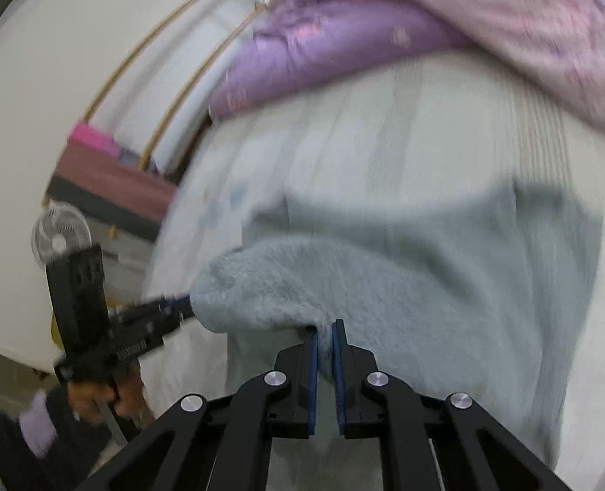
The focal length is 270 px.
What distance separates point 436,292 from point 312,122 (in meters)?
0.416

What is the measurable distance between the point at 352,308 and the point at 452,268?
0.087 meters

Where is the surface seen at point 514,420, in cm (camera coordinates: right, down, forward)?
(15.6, 12.8, 11.9)

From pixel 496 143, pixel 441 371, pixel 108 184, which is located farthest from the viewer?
pixel 108 184

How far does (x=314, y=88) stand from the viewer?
20.68 inches

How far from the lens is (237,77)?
2.143 ft

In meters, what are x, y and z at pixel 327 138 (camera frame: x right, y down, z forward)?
(0.041, -0.186, 0.440)

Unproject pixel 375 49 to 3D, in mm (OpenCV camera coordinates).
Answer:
(122, -354, 376)

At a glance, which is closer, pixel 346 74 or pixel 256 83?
pixel 346 74

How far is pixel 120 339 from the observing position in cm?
18.9

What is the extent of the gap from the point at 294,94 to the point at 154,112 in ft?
4.351

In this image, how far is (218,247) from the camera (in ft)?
1.803

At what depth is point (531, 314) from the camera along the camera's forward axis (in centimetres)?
15.5

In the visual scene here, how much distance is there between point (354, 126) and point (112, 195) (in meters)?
1.298

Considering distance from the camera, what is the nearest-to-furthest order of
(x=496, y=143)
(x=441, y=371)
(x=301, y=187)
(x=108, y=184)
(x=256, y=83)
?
1. (x=441, y=371)
2. (x=496, y=143)
3. (x=301, y=187)
4. (x=256, y=83)
5. (x=108, y=184)

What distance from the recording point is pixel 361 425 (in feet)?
0.193

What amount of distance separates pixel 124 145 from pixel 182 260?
1.174 meters

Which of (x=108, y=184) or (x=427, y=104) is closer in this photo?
(x=427, y=104)

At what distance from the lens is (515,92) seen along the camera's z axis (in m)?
0.233

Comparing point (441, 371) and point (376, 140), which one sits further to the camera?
point (376, 140)

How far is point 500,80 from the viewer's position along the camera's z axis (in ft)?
0.826

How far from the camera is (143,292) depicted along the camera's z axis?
0.769 m

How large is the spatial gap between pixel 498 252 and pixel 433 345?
0.099 metres
